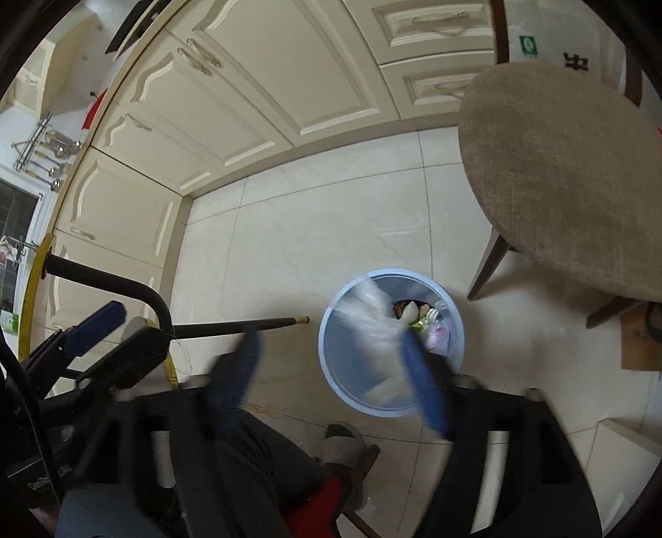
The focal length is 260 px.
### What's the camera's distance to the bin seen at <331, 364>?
17.8 inches

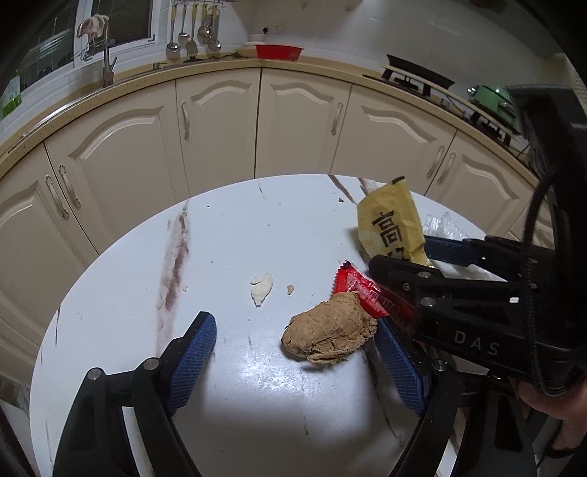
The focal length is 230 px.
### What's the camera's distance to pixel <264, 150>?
41.4 inches

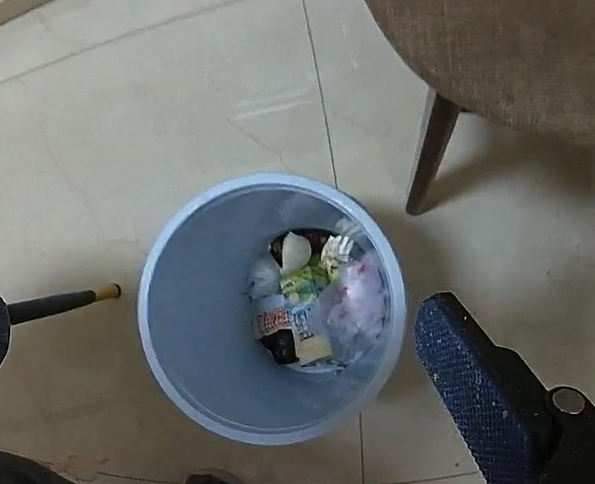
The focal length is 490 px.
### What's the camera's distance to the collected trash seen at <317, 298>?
25.5 inches

